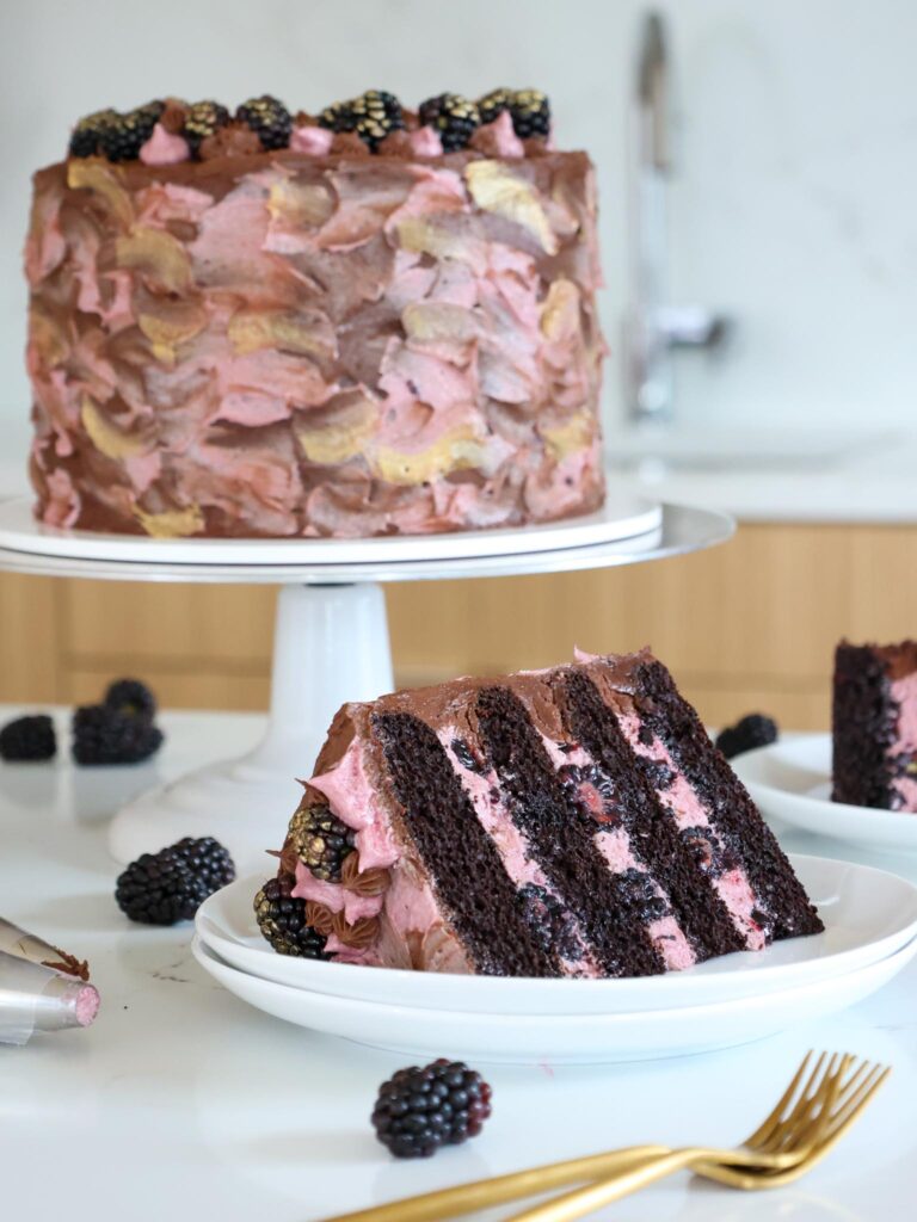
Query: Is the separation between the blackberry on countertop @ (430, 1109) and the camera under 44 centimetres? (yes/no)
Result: No.
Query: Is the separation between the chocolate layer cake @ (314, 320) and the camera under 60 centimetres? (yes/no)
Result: No.
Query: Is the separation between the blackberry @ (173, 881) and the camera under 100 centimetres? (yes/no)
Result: Yes.
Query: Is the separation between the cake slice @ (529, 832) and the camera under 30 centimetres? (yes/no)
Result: No.
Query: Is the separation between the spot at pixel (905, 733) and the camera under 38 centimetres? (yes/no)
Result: No.
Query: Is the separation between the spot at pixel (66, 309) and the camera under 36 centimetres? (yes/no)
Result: No.
